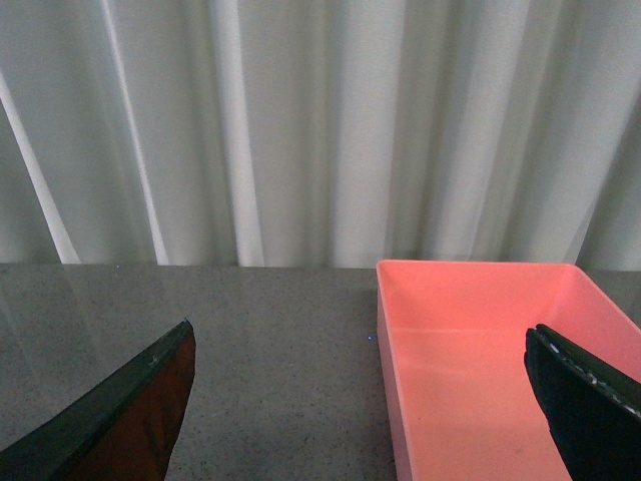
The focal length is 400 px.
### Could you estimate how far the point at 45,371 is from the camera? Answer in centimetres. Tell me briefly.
The point at 45,371 sits 47.6 cm from the camera.

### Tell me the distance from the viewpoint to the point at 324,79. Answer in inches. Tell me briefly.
In this image, the depth of the point at 324,79 is roughly 21.7 in.

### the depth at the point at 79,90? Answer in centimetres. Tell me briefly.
From the viewpoint of this photo, the point at 79,90 is 55.9 cm away.

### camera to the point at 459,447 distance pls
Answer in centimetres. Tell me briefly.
The point at 459,447 has a depth from the camera of 39.2 cm.

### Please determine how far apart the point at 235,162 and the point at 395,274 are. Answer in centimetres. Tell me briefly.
The point at 395,274 lies at a distance from the point at 235,162 of about 28.1 cm.

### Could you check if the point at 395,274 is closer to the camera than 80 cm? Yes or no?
yes

